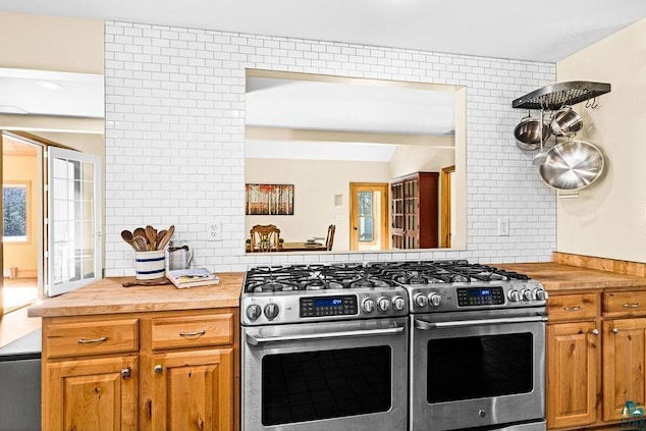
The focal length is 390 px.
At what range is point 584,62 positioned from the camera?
8.40 ft

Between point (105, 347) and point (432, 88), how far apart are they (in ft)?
8.00

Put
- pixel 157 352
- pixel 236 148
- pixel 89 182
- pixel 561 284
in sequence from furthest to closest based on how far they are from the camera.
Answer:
pixel 89 182, pixel 236 148, pixel 561 284, pixel 157 352

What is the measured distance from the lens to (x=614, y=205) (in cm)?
235

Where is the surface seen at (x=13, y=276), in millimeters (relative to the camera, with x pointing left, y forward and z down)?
(5218, 6583, 1031)

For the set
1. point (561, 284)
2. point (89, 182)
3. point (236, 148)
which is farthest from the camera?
point (89, 182)

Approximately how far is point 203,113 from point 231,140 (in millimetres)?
223

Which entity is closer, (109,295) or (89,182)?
(109,295)

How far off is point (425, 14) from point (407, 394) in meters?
1.98

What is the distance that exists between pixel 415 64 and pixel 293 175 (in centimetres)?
519

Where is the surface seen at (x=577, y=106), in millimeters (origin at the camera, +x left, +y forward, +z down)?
(-1685, 2596, -723)

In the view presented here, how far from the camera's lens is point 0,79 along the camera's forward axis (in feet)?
12.5

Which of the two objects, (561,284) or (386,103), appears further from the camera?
(386,103)

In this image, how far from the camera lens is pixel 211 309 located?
66.2 inches

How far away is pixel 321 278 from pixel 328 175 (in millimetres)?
5954

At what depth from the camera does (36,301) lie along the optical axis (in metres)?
4.95

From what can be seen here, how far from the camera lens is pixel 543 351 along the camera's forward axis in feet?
6.44

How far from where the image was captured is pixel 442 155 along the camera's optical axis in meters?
6.19

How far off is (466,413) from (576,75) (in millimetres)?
2271

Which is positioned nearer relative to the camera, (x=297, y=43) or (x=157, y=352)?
(x=157, y=352)

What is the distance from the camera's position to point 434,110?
477cm

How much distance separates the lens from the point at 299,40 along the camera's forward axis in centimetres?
245

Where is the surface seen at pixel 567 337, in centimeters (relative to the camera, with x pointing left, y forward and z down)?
(-126, 202, 63)
